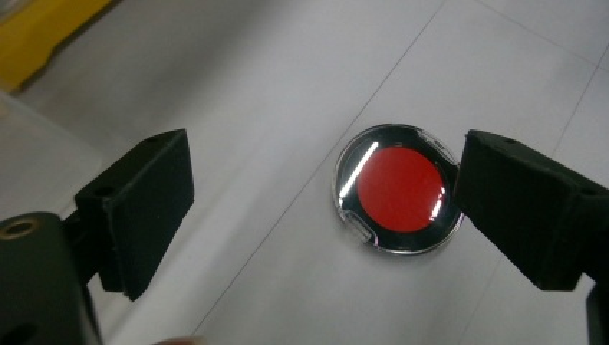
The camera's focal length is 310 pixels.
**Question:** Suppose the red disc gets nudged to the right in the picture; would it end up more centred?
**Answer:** no

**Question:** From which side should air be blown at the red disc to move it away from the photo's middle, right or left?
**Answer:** left

